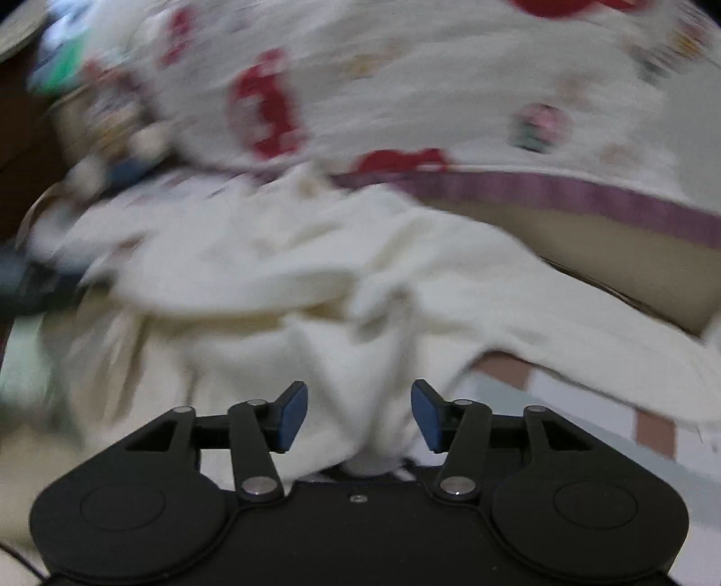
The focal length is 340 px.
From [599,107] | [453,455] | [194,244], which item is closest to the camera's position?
[453,455]

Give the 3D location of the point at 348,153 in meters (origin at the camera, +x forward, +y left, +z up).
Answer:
(0.540, 0.022, 0.277)

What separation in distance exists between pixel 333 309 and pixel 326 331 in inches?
1.08

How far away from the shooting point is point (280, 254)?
1.435 feet

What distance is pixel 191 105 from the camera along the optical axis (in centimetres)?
68.4

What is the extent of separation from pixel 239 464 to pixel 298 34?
0.638 metres

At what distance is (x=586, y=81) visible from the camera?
266 mm

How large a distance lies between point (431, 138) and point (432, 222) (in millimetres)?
153

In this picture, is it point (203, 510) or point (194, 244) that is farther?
point (194, 244)

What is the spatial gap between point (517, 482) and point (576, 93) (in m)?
0.447

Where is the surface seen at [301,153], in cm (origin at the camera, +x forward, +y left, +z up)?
(60.0, 11.6, 31.0)

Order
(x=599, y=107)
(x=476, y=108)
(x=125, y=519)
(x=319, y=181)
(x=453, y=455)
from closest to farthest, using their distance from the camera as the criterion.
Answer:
(x=125, y=519) < (x=453, y=455) < (x=599, y=107) < (x=476, y=108) < (x=319, y=181)

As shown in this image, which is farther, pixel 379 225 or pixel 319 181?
pixel 319 181

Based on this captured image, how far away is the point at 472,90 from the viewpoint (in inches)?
14.21

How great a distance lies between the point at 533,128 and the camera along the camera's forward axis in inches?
13.71

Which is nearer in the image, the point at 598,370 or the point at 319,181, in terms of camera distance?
the point at 598,370

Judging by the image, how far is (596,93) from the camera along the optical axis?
267mm

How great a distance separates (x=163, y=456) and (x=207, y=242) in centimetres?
44.8

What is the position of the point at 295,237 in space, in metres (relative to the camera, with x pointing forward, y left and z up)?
(0.452, 0.090, 0.104)

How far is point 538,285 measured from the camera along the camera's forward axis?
1.283ft

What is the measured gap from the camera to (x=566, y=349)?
31.7 cm

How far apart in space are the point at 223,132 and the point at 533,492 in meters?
0.871

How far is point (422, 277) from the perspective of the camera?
38.4 cm
